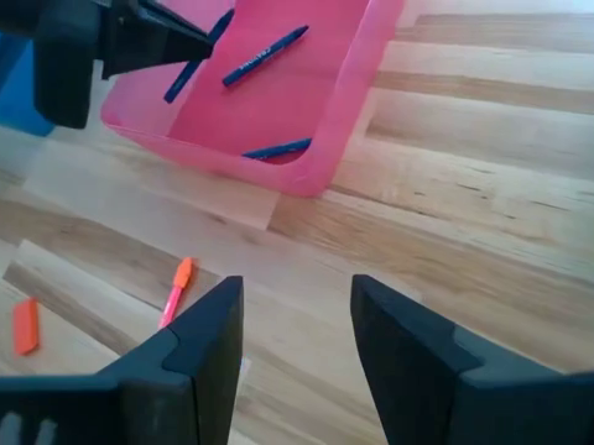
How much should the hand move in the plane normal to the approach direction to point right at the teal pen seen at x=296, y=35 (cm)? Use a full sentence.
The sideways and vertical offset from the gripper's axis to the teal pen seen at x=296, y=35 is 1.7 centimetres right and 8.8 centimetres up.

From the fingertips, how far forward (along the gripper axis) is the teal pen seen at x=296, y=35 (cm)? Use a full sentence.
The fingertips would draw even with the teal pen seen at x=296, y=35 after a forward move of 29.4 centimetres.

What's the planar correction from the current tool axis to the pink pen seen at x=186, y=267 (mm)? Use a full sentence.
Aligning the claw with the pink pen seen at x=186, y=267 in gripper coordinates takes 72 millimetres left and 87 millimetres down.

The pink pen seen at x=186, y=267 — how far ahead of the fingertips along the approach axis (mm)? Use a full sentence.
Moving straight along its axis, the tool tip reaches the level of the pink pen seen at x=186, y=267 after 187 millimetres.

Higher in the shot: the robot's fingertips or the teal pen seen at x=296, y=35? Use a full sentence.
In the shot, the teal pen seen at x=296, y=35 appears higher than the robot's fingertips.

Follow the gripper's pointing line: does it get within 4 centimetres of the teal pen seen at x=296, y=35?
no

